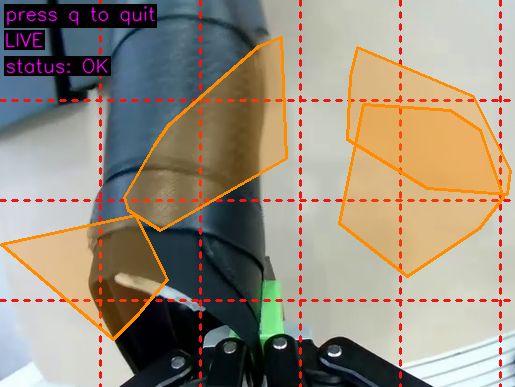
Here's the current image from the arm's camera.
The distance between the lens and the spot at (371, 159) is 339 millimetres.
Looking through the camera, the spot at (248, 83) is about 130 millimetres away.
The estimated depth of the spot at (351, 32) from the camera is 339 millimetres.
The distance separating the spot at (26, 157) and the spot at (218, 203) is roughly 437 millimetres.
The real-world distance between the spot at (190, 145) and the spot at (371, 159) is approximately 267 millimetres.
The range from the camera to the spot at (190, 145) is 112 millimetres.
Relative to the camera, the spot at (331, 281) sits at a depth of 346 millimetres.
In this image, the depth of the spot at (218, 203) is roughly 111 millimetres.
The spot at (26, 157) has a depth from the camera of 406 millimetres.
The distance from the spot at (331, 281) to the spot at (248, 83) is 269 millimetres.
